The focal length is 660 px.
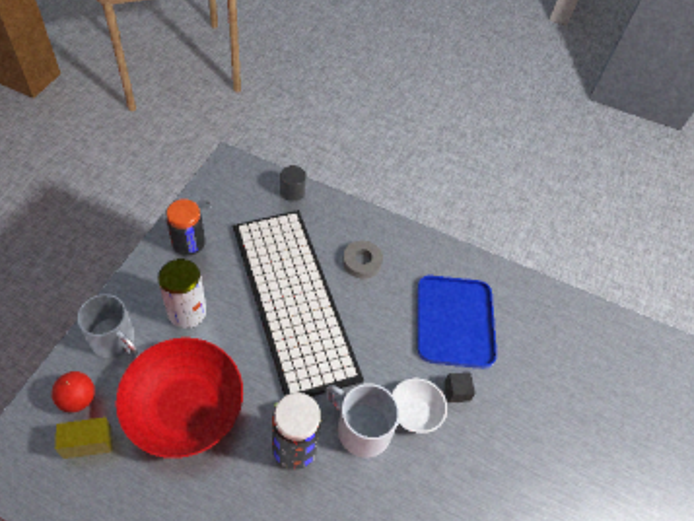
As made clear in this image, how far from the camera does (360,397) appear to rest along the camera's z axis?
1021mm

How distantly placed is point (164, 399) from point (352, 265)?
1.298 feet

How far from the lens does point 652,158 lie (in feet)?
7.655

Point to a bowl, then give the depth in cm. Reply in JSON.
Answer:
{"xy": [420, 405], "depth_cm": 106.2}

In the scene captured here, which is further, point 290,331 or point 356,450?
point 290,331

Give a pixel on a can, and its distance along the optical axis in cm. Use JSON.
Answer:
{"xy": [183, 292], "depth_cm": 100.2}

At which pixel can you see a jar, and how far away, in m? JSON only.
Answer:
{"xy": [185, 228], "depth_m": 1.108}

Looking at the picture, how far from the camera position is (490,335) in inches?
45.07

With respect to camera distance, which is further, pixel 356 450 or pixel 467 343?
pixel 467 343

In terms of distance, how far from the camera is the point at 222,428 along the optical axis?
98.6 centimetres

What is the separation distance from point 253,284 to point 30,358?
36.32 inches

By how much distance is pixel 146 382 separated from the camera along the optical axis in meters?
1.025

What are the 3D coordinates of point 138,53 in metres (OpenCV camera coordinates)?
(-0.791, -0.784, 2.415)

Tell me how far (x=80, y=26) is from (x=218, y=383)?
6.558 ft

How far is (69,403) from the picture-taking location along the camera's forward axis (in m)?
0.963

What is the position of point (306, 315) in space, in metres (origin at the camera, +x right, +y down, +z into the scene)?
(-0.071, 0.094, 1.115)

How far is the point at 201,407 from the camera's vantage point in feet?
3.359

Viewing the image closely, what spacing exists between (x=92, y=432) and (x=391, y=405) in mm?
442

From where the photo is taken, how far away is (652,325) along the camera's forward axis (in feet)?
3.902
